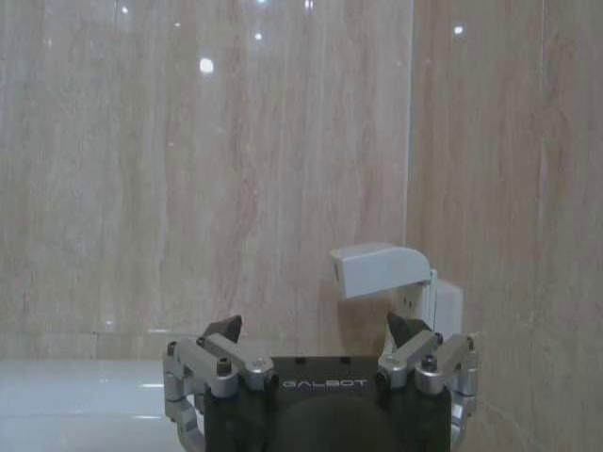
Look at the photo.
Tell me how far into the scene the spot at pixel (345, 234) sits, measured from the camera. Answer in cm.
48.1 cm

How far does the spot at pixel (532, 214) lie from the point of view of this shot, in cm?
26.1 cm

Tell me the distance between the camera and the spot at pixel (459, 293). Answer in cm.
35.5 cm

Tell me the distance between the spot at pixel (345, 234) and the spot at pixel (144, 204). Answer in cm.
30.4 cm

